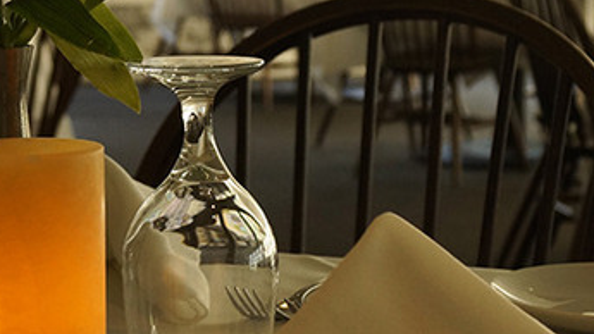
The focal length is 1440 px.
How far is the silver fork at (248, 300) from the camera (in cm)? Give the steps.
Edges: (225, 293), (272, 310)
Physical size ≈ 2.7 cm
Size in the image = √((272 - 225)² + (310 - 293)²) = 50 px
Distance = focal length × physical size / size in the image = 1440 × 2.7 / 50 = 77.8 cm
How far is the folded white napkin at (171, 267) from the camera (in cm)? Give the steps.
Edges: (105, 160), (138, 322)
Physical size ≈ 8.6 cm
Size in the image = √((138 - 105)² + (322 - 160)²) = 165 px
Distance = focal length × physical size / size in the image = 1440 × 8.6 / 165 = 75.1 cm
